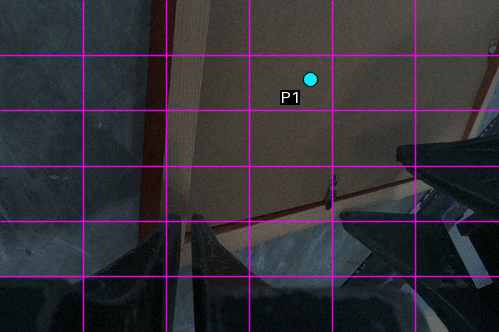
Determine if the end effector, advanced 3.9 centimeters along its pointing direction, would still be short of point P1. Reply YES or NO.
YES.
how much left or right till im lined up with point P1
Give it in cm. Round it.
Right 6 centimeters.
